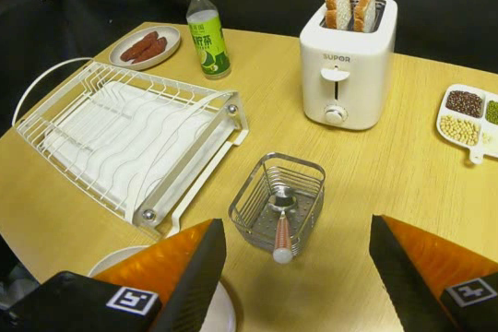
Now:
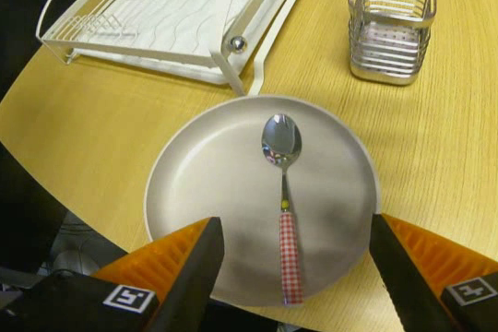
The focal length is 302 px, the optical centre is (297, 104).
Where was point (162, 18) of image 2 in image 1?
[115, 141]
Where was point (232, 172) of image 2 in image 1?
hidden
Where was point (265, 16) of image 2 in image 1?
[190, 171]
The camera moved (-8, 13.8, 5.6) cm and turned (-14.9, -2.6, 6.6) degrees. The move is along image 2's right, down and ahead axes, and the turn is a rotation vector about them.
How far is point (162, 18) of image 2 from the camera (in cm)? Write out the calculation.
Match in image 1: (115, 141)
Lens distortion: too large to triangulate
Estimated depth ≈ 41.5 cm
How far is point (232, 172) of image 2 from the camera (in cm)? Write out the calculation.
Match in image 1: hidden, so can't triangulate
Estimated depth ≈ 25.3 cm
